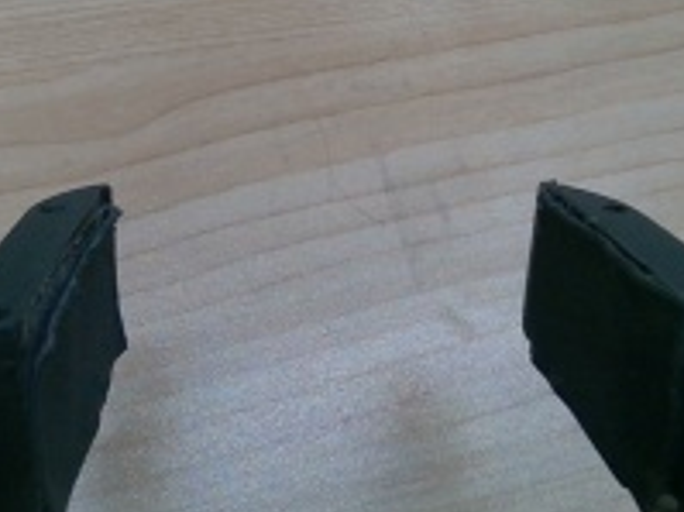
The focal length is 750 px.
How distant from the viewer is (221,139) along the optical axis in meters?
0.15

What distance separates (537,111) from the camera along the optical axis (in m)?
0.16

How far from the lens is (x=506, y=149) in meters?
0.16

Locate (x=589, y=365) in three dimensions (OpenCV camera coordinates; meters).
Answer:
(0.028, 0.012, 0.091)

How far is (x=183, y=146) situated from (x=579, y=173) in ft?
0.26

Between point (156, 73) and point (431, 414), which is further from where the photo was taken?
point (156, 73)

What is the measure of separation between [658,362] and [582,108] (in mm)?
98

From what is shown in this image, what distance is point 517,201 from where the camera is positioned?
153 millimetres

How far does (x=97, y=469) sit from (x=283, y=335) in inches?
1.51

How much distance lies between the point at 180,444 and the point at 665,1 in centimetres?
14.9

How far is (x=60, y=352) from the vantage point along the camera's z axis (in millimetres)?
74

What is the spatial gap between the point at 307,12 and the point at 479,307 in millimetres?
76

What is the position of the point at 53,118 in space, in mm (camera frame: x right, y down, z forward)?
(-59, -28, 146)

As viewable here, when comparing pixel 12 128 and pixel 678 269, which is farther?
pixel 12 128

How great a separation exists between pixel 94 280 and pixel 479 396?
0.07 metres

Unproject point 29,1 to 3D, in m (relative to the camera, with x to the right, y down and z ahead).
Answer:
(-0.070, -0.057, 0.157)

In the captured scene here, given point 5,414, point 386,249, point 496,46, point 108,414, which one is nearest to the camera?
point 5,414

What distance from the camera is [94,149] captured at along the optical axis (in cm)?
14.4

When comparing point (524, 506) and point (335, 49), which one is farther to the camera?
point (335, 49)

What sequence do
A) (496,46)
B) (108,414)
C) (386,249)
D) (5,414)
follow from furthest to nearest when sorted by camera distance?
(496,46)
(386,249)
(108,414)
(5,414)

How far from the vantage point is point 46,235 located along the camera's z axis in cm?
8.1

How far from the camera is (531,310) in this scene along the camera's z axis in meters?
0.10

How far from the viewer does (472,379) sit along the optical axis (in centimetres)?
13.6
